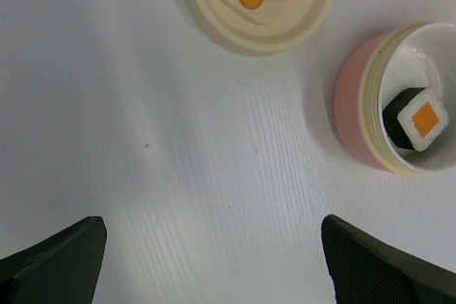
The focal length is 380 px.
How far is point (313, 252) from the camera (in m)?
0.321
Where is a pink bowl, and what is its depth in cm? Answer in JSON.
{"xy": [353, 77], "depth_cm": 28.0}
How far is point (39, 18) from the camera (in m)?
0.243
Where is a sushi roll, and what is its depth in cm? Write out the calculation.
Pixel: (415, 118)
Opposite edges: (394, 99), (434, 139)
Apparent span = sqrt((434 - 394)^2 + (139 - 99)^2) = 57 px
Real span: about 4.5 cm
Depth = focal length * real span / apparent span = 380 * 4.5 / 57 = 30.0 cm
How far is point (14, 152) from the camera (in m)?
0.249
